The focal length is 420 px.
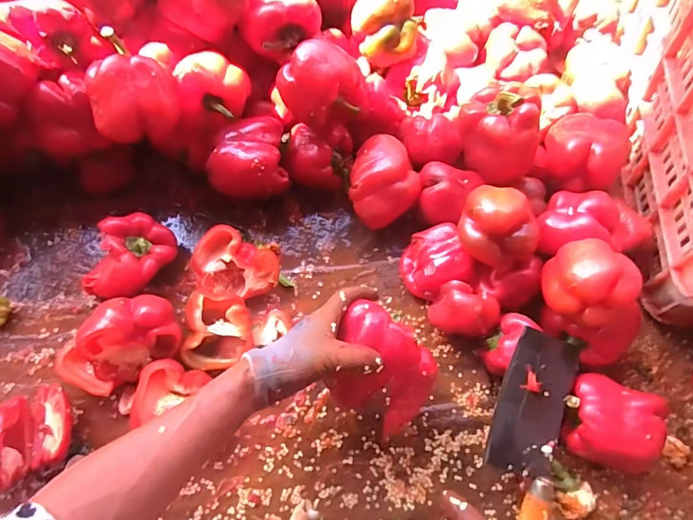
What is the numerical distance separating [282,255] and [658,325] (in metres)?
0.522

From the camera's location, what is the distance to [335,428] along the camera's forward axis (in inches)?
19.78

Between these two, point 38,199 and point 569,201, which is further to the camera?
point 38,199

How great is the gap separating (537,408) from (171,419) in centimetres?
37.5

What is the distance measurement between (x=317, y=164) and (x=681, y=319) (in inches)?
20.10

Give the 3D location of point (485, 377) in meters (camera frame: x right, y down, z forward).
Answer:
(0.175, 0.148, 0.526)

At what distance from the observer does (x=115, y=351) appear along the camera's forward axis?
18.33 inches

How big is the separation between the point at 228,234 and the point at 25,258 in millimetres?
298

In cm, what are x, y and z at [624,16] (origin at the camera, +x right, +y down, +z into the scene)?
(42.7, -37.5, 64.5)

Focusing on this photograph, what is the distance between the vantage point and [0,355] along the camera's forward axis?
522mm

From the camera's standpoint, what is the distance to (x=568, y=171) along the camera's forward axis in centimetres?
52.9

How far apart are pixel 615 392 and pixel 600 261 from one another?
0.500 feet

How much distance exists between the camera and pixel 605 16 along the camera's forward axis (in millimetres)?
654

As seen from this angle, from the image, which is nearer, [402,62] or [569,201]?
[569,201]

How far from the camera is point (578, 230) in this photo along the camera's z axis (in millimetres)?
480

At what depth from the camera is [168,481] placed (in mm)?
309

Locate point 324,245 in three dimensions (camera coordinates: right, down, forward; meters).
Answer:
(-0.031, -0.020, 0.582)

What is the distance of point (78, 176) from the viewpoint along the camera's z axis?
594 millimetres

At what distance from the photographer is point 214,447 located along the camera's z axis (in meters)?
0.345

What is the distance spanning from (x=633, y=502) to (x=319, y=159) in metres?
0.564

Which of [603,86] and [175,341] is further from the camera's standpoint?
[603,86]
